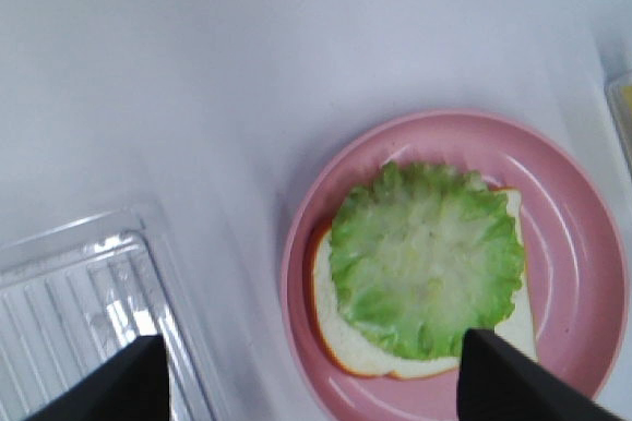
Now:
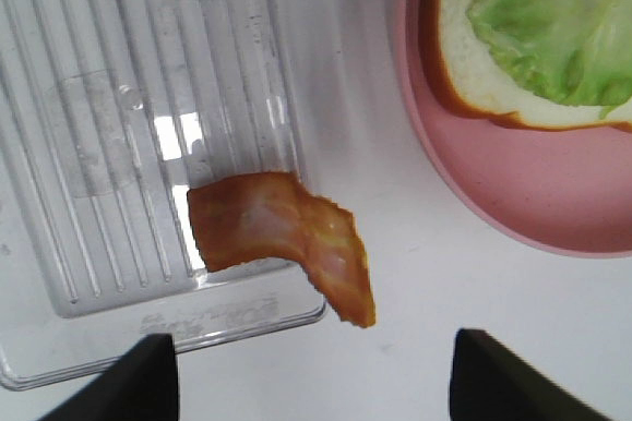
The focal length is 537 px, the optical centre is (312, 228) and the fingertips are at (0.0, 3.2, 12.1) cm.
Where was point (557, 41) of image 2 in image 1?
[407, 321]
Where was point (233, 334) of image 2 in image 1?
out of view
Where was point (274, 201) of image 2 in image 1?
out of view
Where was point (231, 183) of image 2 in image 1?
out of view
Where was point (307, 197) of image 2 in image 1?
out of view
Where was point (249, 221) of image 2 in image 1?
out of view
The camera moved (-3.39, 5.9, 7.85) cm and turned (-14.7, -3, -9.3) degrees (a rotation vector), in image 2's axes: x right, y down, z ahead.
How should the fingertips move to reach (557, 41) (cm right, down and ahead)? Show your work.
Match in image 1: (407, 321)
Lens distortion: small
Without the rotation = (407, 321) rotated by (14.7, 3, 9.3) degrees = (430, 199)
Parallax in y = 199 - 41 = 158 px
Pixels from centre = 199 - 228 = -29 px
Depth = (focal length · move down - pixels from centre · move ahead) / parallax = (537 · 5.9 - (-29) · 7.85) / 158 = (3168.3 - (-227.65)) / 158 = 3395.95 / 158 = 21.5 cm
Right of the camera = (x - centre x) · depth / focal length = (557 - 312) · 21.5 / 537 = 9.8 cm
Down from the camera = (y - centre y) · depth / focal length = (41 - 228) · 21.5 / 537 = -7.5 cm
Offset = (right, down, depth) - fingertips = (9.8, -7.5, 21.5) - (0.0, 3.2, 12.1) = (9.8, -10.7, 9.4) cm
If I closed now, would that point be between the fingertips? no
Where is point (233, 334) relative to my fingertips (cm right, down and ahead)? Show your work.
Match in image 1: out of view, so can't triangulate
Depth by eye ≈ 21.8 cm
Right of the camera = (x - centre x) · depth / focal length = (233 - 312) · 21.8 / 537 = -3.2 cm
Down from the camera = (y - centre y) · depth / focal length = (334 - 228) · 21.8 / 537 = 4.3 cm
Offset = (right, down, depth) - fingertips = (-3.2, 4.3, 21.8) - (0.0, 3.2, 12.1) = (-3.2, 1.1, 9.7) cm
If I closed now, would that point be between the fingertips? no
